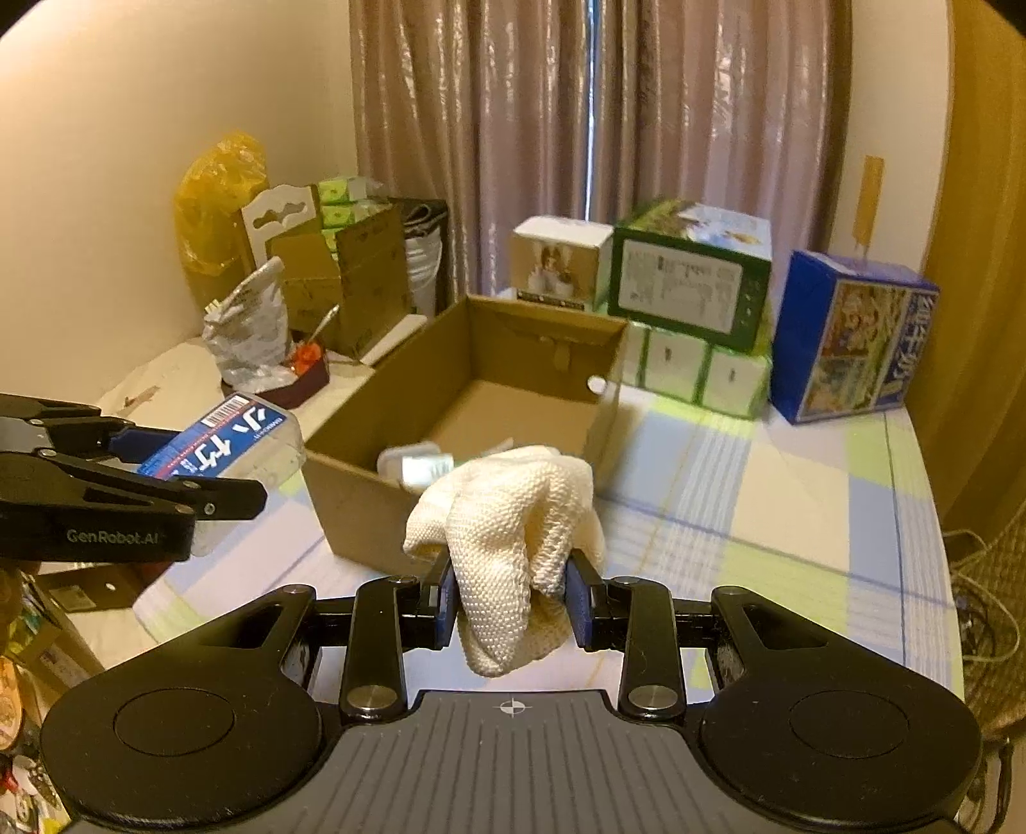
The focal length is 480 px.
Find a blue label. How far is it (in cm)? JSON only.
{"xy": [218, 438], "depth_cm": 20.1}
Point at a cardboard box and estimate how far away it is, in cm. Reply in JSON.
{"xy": [493, 372], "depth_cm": 65.0}
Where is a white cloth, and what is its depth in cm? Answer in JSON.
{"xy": [511, 514], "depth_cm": 12.0}
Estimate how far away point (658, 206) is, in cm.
63.6
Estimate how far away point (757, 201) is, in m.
1.254
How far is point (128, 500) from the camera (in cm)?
11.7
